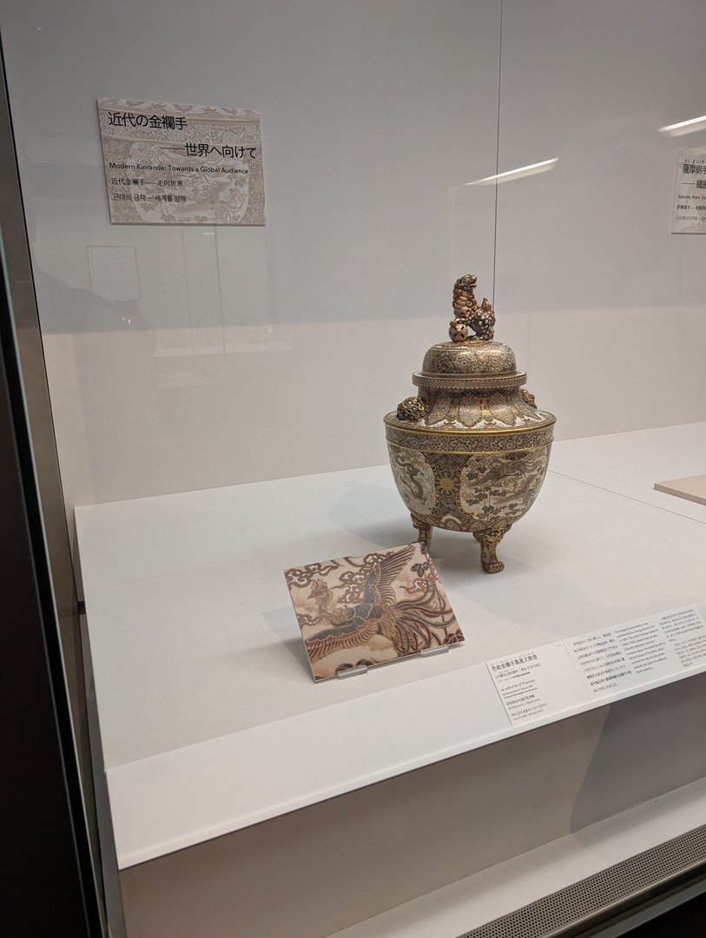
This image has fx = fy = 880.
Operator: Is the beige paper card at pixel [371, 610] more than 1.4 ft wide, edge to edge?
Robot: no
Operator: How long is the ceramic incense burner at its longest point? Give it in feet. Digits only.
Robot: 1.4
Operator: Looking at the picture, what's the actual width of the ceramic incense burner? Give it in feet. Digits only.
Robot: 0.8
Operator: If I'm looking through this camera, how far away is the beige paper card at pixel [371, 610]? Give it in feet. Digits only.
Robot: 3.8
